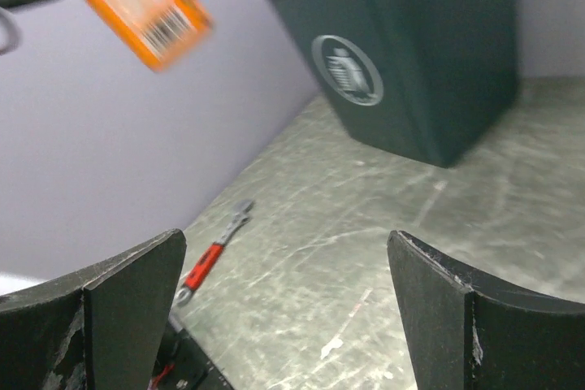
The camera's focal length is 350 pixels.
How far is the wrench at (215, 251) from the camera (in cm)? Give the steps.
Actual size ≈ 25.2 cm
Edge pixels: (179, 306), (250, 200)
Size in pixels = √((250 − 179)² + (306 − 200)²) = 128 px
Depth = focal length × actual size ÷ size in pixels = 350 × 25.2 ÷ 128 = 68.9 cm
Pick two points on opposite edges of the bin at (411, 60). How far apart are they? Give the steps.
Actual size ≈ 33.2 cm
Edge pixels: (319, 83), (517, 83)
Size in pixels = 517 − 319 = 198 px
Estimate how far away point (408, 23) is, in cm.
40.1
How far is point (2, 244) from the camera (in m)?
0.630
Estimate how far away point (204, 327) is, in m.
0.584
